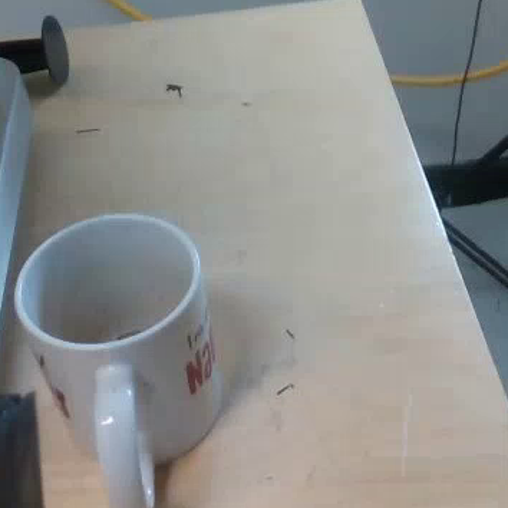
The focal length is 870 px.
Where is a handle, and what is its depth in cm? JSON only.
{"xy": [124, 452], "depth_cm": 35.0}
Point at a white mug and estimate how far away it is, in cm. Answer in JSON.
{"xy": [111, 304], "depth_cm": 44.3}
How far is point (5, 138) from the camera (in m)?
0.547
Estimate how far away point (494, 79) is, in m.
1.498
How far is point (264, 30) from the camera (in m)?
0.708
